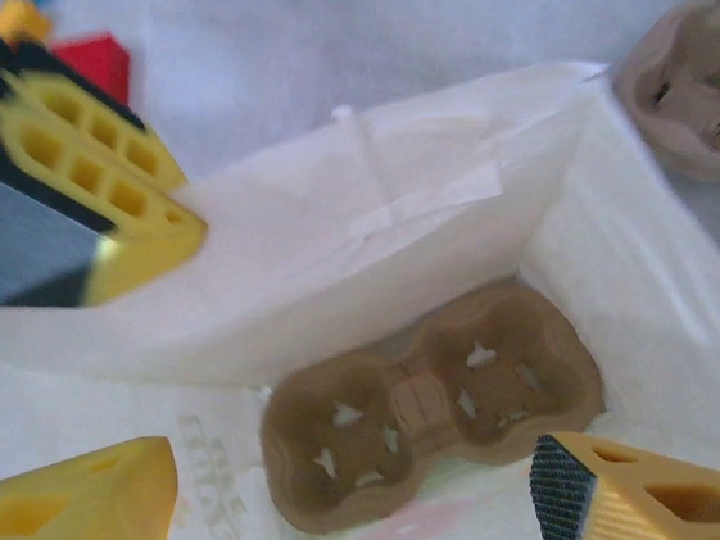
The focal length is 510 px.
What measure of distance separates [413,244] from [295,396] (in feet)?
0.542

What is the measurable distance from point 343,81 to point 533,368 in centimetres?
28.1

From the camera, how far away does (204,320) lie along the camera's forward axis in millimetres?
190

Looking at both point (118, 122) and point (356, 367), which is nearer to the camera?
point (118, 122)

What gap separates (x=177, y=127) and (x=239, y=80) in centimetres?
7.1

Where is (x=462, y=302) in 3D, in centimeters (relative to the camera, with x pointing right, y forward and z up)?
(6.5, 31.9, -2.0)

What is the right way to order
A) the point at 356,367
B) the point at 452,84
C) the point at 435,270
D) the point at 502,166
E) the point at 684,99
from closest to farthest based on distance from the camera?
the point at 502,166 < the point at 435,270 < the point at 356,367 < the point at 684,99 < the point at 452,84

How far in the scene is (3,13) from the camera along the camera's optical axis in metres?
0.476

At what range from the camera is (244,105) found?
44.7 centimetres

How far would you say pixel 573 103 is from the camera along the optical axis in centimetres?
15.2

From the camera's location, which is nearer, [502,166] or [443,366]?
[502,166]

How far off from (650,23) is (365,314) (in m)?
0.335

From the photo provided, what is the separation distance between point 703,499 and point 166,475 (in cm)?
8.5

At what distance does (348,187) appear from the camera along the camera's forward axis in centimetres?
15.9

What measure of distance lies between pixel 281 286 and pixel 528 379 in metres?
0.206

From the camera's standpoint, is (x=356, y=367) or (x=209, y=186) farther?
(x=356, y=367)

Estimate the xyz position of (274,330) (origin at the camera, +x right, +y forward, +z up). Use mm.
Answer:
(-40, 236, -28)

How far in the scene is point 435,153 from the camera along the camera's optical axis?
15.5 centimetres

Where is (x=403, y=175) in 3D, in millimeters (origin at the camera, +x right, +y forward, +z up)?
(14, 160, 30)

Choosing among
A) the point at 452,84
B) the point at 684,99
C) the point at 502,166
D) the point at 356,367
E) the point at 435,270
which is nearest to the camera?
the point at 502,166

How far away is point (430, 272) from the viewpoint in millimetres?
252

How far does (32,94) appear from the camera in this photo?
0.126 metres

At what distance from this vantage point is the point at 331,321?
0.261 m
